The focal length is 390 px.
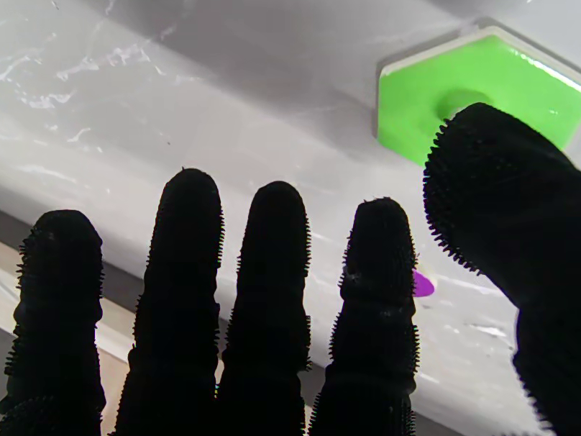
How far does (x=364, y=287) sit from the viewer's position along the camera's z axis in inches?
3.82

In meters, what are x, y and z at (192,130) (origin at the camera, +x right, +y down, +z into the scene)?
(-0.042, -0.037, 0.165)

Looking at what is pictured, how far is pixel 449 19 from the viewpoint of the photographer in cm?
9.1

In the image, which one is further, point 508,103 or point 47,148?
point 47,148

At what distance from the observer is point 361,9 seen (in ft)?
0.313

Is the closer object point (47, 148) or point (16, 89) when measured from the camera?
point (16, 89)

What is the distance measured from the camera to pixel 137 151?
19.9cm

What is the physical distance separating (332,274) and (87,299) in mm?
176

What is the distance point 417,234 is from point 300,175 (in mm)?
55

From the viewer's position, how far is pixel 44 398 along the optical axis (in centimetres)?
7.9

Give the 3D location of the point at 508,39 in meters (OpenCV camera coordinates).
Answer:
(0.045, -0.037, 0.090)

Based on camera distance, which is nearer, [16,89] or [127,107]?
[127,107]

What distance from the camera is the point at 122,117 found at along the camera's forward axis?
0.576ft

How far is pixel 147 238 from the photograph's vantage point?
34.6 cm

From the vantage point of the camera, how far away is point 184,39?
122 mm

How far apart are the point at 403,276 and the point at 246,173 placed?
0.323ft

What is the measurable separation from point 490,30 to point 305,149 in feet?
0.232

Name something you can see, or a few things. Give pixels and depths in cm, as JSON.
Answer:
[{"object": "green hexagon", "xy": [485, 79], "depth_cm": 9.8}]
